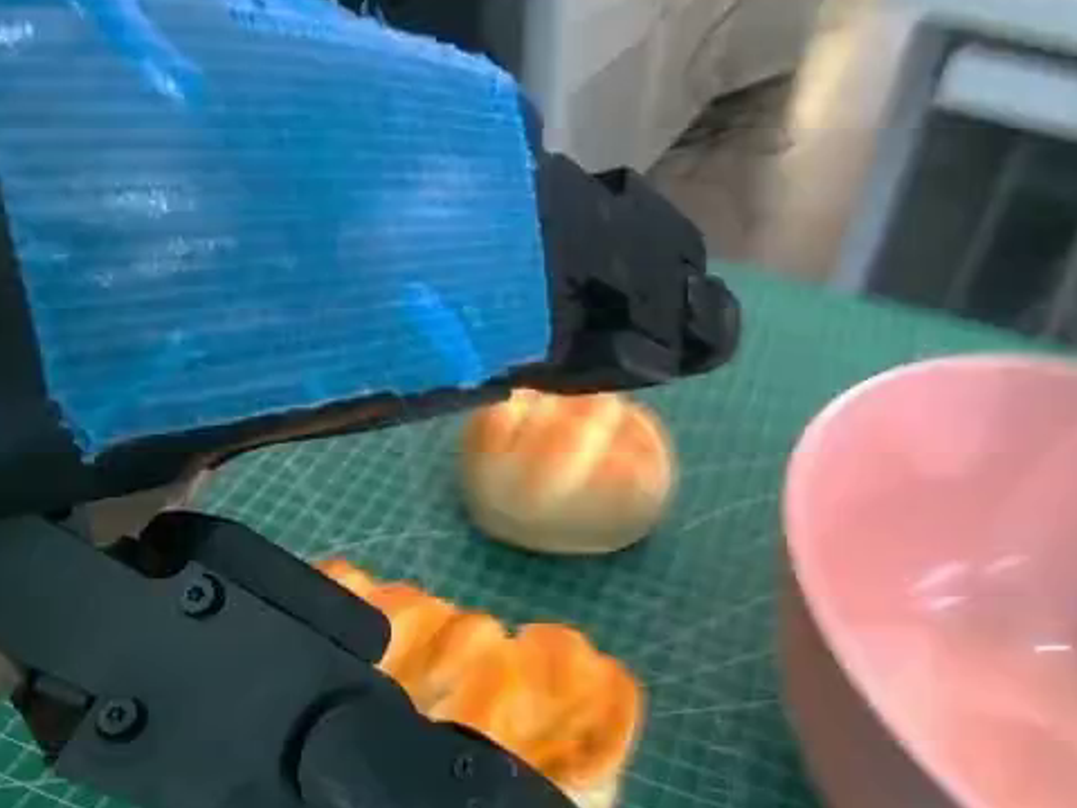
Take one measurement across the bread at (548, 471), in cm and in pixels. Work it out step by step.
True span ≈ 7.7 cm
Edge pixels: (459, 467), (674, 478)
Span in the image = √((674 - 459)² + (478 - 467)²) = 215 px
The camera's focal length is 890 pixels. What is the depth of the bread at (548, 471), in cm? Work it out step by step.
Distance = focal length · true span / span in the image = 890 · 7.7 / 215 = 31.9 cm
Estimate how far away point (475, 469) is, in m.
0.311
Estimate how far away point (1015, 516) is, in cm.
29.0
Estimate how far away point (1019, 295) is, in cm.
144.8
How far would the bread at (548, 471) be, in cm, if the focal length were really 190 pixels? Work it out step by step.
Distance = focal length · true span / span in the image = 190 · 7.7 / 215 = 6.8 cm
